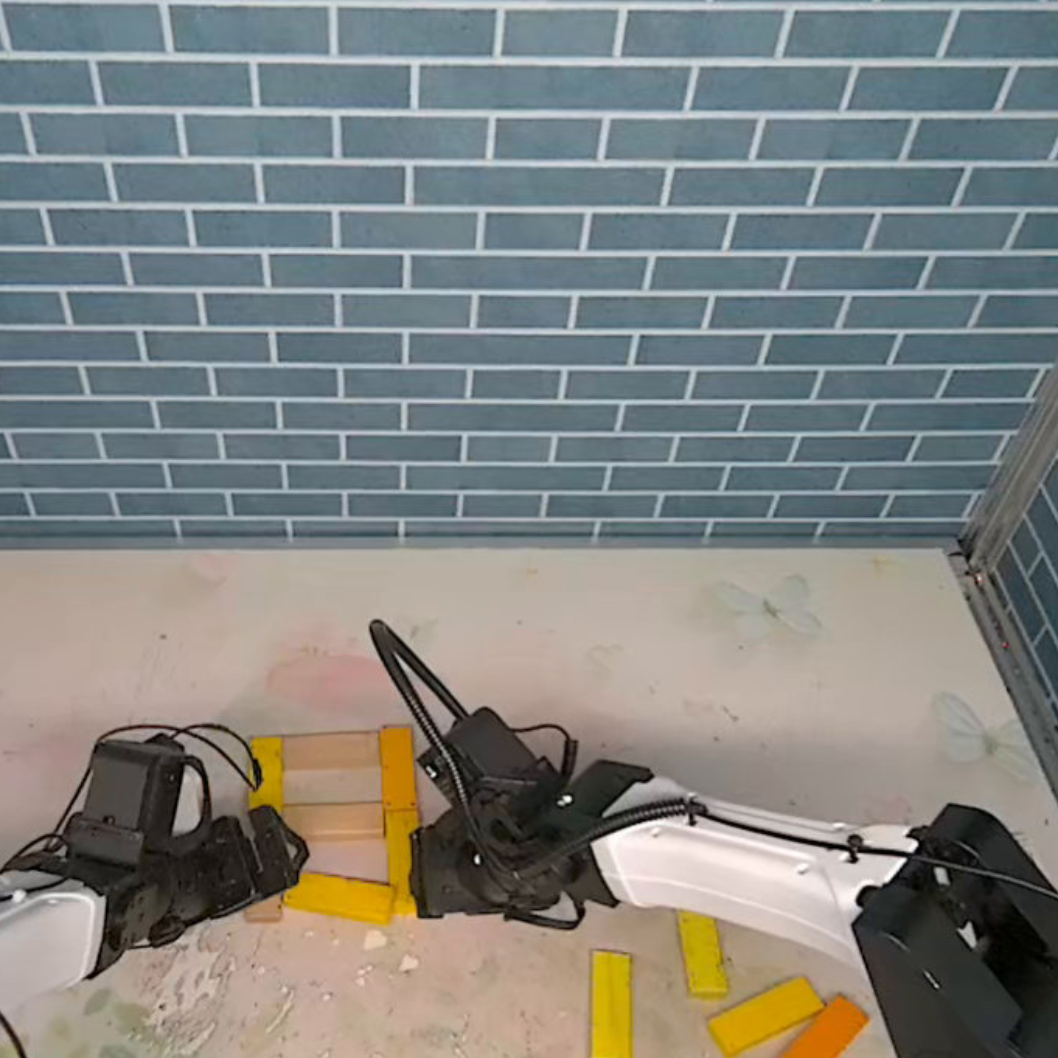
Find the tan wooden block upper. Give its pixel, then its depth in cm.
(311, 763), 106.0 cm
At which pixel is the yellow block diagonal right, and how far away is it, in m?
(776, 1010), 0.905 m
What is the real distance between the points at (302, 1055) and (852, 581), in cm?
76.2
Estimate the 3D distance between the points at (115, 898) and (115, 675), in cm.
47.4
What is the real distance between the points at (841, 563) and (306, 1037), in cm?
76.2
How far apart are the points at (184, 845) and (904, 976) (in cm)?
50.2
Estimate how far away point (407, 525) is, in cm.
127.1
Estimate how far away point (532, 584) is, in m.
1.21
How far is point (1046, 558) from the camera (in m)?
1.18
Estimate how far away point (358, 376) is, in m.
1.11
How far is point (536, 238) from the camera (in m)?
0.99
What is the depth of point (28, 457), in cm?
118.2
